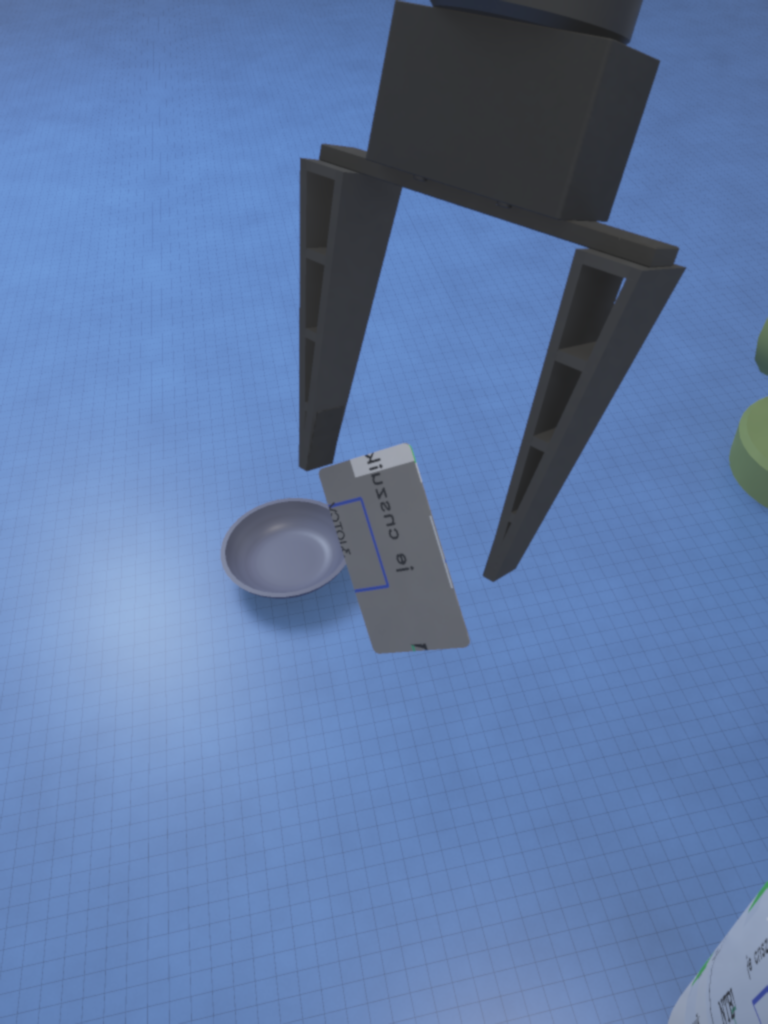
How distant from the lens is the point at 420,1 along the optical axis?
4.749 feet

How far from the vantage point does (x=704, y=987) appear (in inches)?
11.09

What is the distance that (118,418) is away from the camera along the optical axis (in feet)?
2.11

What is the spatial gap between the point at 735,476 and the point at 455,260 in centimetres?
36.8

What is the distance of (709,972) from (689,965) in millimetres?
82

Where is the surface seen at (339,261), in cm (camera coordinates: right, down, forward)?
(-1.7, -9.4, 30.3)

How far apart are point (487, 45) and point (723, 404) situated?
442mm

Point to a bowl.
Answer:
(283,549)

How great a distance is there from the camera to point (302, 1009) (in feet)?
1.14

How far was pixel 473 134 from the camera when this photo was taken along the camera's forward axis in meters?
0.25

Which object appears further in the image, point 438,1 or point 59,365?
point 59,365

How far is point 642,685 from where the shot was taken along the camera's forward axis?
0.45 m

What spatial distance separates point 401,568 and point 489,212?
14.5 centimetres

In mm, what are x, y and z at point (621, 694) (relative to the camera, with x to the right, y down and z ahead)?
(131, 101, 445)

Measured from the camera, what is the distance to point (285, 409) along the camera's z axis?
64.0 cm

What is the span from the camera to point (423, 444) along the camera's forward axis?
0.60 m
